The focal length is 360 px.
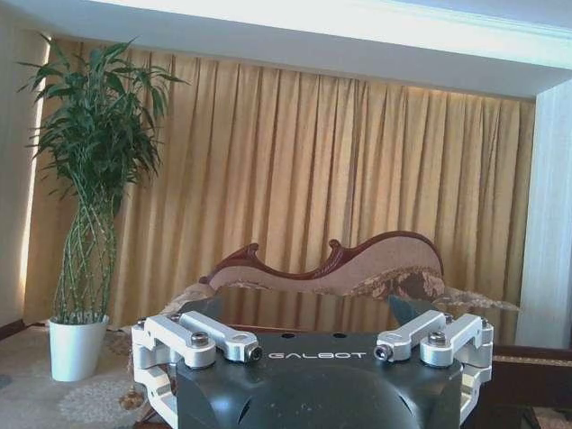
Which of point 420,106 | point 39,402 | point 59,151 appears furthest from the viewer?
point 420,106

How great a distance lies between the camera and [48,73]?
2.144 meters

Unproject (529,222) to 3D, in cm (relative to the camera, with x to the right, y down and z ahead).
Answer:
(186.4, 5.9, 268.8)

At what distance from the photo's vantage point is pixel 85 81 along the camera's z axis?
208.9 cm

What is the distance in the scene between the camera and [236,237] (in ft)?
9.660

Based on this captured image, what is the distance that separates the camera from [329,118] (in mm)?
3019

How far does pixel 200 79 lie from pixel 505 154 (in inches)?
109.07

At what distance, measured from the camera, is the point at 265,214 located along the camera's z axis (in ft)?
9.804

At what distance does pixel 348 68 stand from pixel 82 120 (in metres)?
1.893

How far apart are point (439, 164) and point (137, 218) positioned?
8.582ft

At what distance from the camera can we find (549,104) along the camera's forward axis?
263.1cm

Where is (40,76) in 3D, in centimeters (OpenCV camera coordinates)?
(-150.2, -84.8, 217.7)

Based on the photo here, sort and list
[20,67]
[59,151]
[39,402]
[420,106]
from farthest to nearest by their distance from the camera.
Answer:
[420,106]
[20,67]
[59,151]
[39,402]

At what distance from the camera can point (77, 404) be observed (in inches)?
72.97

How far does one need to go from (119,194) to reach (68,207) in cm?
96.0

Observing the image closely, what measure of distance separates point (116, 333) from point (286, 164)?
1.964m

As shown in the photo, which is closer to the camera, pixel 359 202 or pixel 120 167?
pixel 120 167

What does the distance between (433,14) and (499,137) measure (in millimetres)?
1502

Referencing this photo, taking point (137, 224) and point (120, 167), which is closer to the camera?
point (120, 167)

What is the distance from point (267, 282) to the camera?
7.709 feet

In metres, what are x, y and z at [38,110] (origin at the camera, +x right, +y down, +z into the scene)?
(-1.948, -0.818, 2.789)

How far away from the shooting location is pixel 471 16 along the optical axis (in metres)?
2.251

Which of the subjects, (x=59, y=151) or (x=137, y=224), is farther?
(x=137, y=224)
